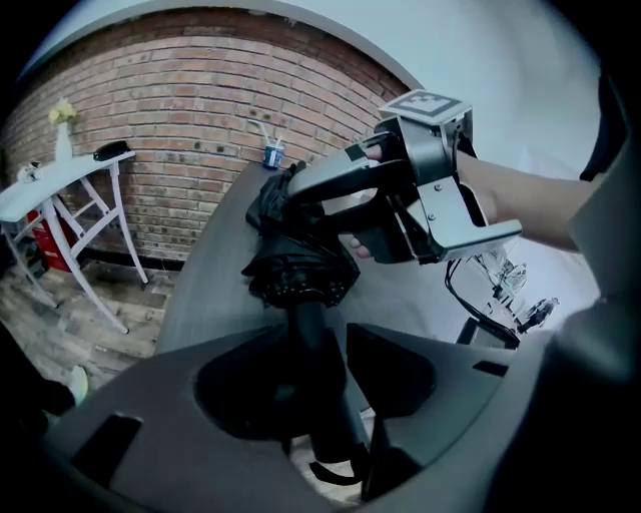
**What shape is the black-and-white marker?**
Roughly square

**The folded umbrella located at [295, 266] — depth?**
around 11.2 centimetres

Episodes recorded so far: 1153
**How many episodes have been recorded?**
1153 episodes

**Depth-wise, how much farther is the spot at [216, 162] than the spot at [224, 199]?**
around 29.8 centimetres

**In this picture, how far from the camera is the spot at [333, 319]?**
around 15.1 centimetres

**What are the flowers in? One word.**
Vase

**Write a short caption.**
A hand wearing a gripper device holds a black umbrella over a grey table near a brick wall.

